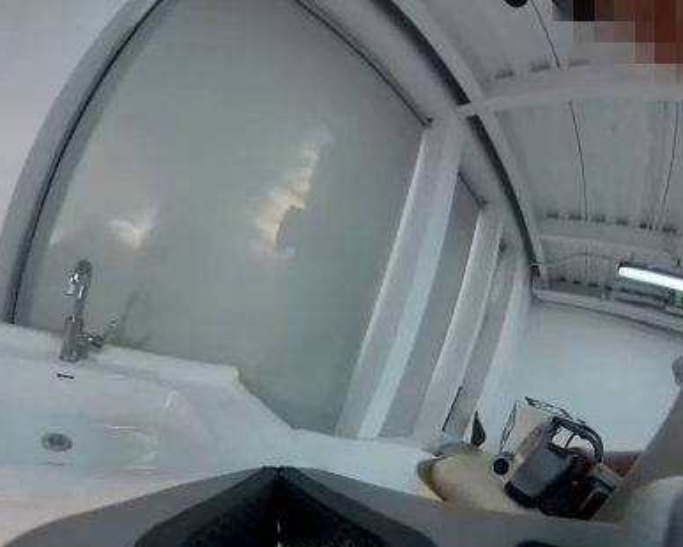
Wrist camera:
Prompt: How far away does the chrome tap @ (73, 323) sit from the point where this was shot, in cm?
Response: 41.3 centimetres

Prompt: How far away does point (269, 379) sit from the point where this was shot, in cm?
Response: 104.3 centimetres

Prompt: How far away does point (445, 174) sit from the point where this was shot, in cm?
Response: 167.5 centimetres

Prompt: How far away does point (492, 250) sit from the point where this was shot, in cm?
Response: 232.0 centimetres

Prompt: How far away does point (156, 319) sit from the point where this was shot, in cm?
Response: 72.5 centimetres

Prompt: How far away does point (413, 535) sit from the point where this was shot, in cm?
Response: 5.1 centimetres

